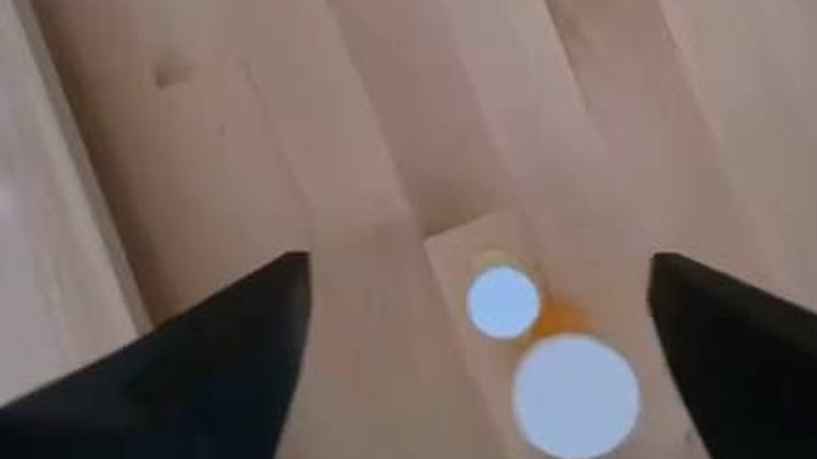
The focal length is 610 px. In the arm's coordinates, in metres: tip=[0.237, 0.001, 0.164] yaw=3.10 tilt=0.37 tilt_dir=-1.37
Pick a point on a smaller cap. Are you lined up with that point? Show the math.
Smaller cap: pixel (502, 297)
Spot straight below the gripper: (474, 211)
Error right in the picture ≈ 0.011 m
Error up in the picture ≈ -0.028 m
Picture right, in the arm's axes = (cos(yaw), sin(yaw)) = (cos(3.10), sin(3.10)) = (-0.999, 0.042)
Picture up, in the arm's axes = (-sin(yaw), cos(yaw)) = (-0.042, -0.999)
Move = error right × picture right + error up × picture up = 0.011 × (-0.999, 0.042) + (-0.028) × (-0.042, -0.999) = (-0.010, 0.028) m
Goal = tip + move = (0.237, 0.001) + (-0.010, 0.028) = (0.227, 0.029) m
Length of the move = √((-0.010)² + 0.028²) = 0.030 m
Lined up (within 0.02 m)? 0.030 ≥ 0.02, so no
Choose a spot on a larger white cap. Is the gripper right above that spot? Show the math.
Larger white cap: pixel (577, 398)
Spot straight below the gripper: (474, 211)
Error right in the picture ≈ 0.038 m
Error up in the picture ≈ -0.063 m
Picture right, in the arm's axes = (cos(yaw), sin(yaw)) = (cos(3.10), sin(3.10)) = (-0.999, 0.042)
Picture up, in the arm's axes = (-sin(yaw), cos(yaw)) = (-0.042, -0.999)
Move = error right × picture right + error up × picture up = 0.038 × (-0.999, 0.042) + (-0.063) × (-0.042, -0.999) = (-0.035, 0.065) m
Goal = tip + move = (0.237, 0.001) + (-0.035, 0.065) = (0.202, 0.066) m
Length of the move = √((-0.035)² + 0.065²) = 0.074 m
Lined up (within 0.02 m)? 0.074 ≥ 0.02, so no
